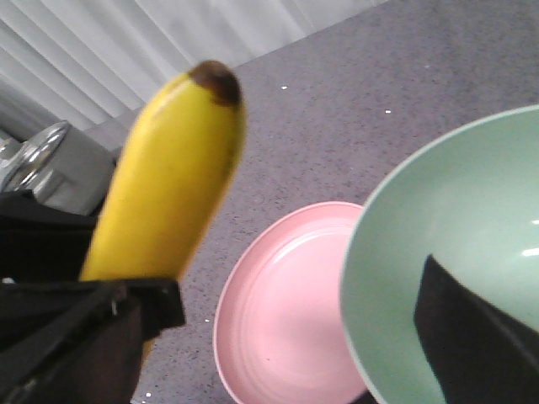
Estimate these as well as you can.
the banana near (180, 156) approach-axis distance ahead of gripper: 2.5 centimetres
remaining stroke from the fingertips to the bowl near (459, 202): 17.4 centimetres
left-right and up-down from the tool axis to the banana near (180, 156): 3.0 centimetres left, then 3.6 centimetres up
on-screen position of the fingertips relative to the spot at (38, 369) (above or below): Above
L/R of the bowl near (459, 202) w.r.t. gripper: Right
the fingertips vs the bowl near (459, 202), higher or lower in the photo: Lower
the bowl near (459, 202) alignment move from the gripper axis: 13.0 centimetres right, then 3.8 centimetres down
